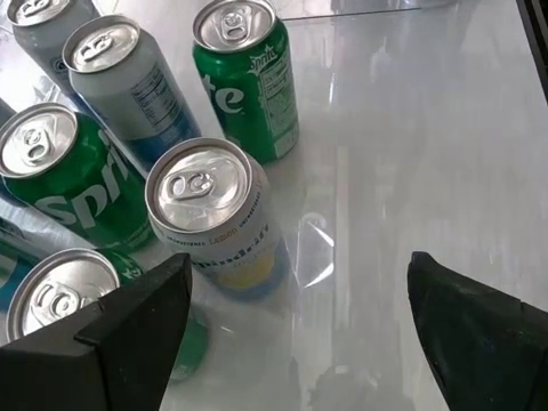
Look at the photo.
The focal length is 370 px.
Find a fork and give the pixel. not visible
Locate a pale can with one point. (209, 211)
